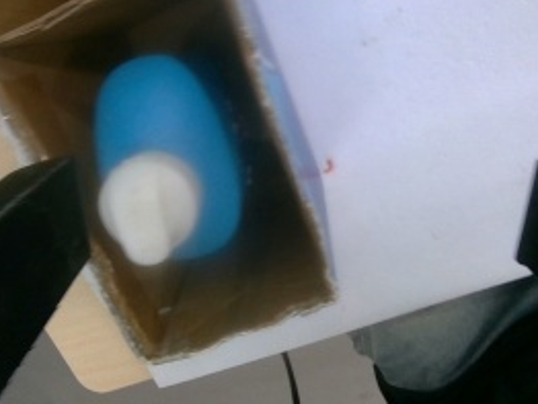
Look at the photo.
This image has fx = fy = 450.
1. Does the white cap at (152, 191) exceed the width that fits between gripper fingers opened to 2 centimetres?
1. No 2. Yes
2
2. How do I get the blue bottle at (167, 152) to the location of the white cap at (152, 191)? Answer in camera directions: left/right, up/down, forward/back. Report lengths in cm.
Left by 0.0 centimetres, down by 1.2 centimetres, back by 2.1 centimetres
